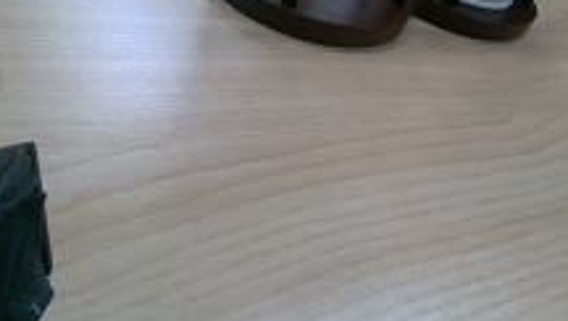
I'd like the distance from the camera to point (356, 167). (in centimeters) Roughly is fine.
20 centimeters
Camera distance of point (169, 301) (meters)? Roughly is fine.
0.14 meters
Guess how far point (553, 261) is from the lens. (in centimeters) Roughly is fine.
19 centimeters
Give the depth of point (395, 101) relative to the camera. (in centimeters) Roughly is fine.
24 centimeters
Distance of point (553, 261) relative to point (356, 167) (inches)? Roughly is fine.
3 inches
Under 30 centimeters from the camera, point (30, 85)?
yes
